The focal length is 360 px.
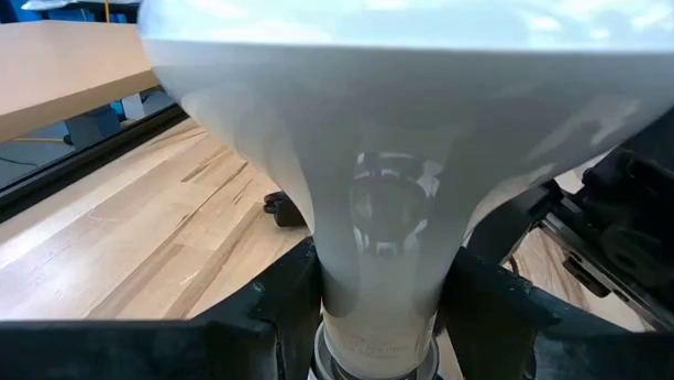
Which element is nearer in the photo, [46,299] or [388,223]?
[388,223]

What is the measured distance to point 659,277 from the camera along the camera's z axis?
0.116 m

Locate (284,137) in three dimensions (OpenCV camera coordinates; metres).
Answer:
(-0.008, -0.008, 0.056)

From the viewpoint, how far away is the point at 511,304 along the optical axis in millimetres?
64

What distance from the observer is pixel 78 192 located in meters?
0.374

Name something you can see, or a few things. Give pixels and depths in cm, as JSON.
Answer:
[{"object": "frosted-white lightbulb", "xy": [401, 123], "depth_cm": 5.1}]

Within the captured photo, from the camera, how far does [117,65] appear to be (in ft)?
2.148

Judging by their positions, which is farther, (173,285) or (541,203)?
(173,285)

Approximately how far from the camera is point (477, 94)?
0.155ft

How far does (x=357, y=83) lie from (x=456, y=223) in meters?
0.033

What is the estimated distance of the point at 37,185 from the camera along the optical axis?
0.370 metres

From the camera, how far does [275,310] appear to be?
2.49 inches

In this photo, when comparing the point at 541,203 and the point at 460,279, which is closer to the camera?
the point at 460,279

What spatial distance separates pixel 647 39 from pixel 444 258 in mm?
48

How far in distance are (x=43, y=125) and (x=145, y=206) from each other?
250mm

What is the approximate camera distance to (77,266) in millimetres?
277

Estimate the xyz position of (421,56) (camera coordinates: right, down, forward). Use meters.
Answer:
(0.011, -0.017, 0.046)
